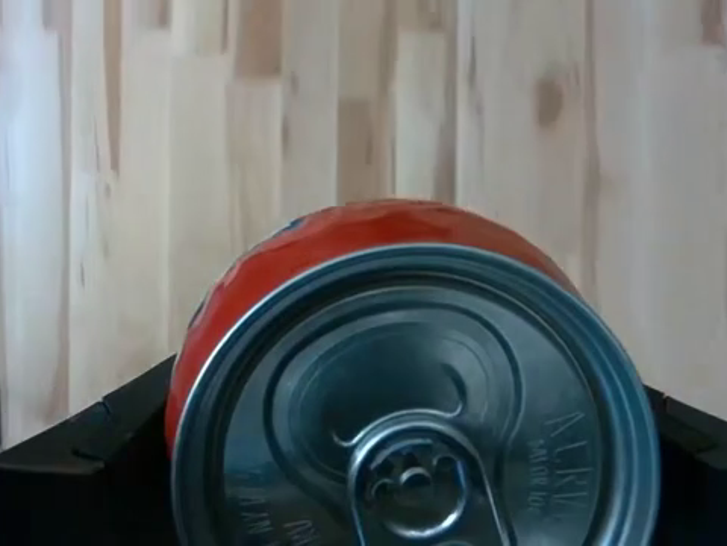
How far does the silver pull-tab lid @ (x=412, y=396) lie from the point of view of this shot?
It's about 7.0 cm away.
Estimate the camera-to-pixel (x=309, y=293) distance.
The camera is 6.4 cm from pixel (x=309, y=293).
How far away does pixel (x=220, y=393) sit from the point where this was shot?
Somewhere near 6.5 cm.
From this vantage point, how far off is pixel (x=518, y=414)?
That's 7.1 cm.
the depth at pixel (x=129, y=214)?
Somewhere near 38.5 cm.
